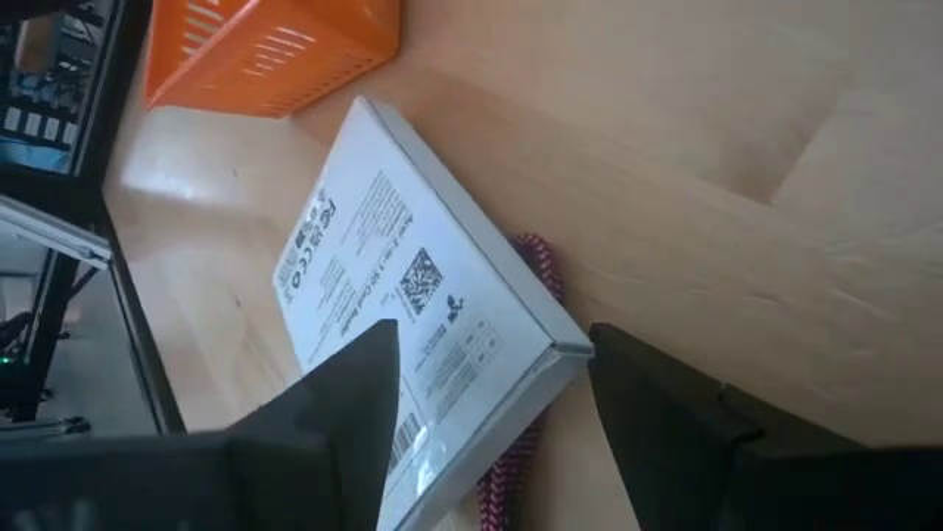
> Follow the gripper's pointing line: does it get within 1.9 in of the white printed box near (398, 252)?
Yes.
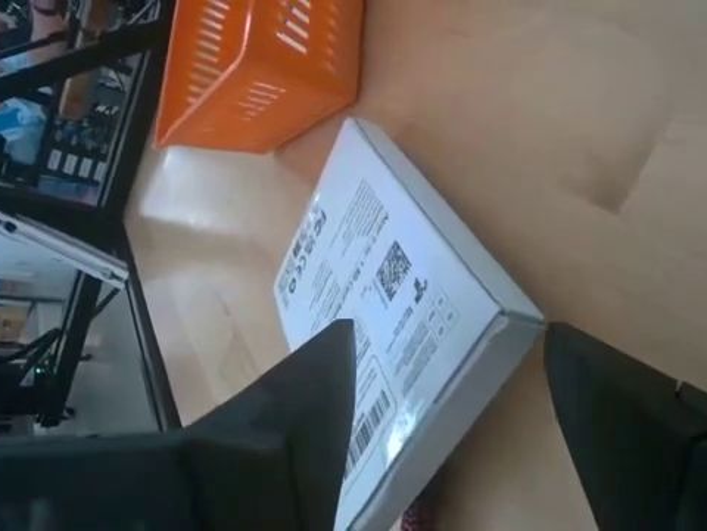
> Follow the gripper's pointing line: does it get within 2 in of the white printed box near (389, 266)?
Yes.
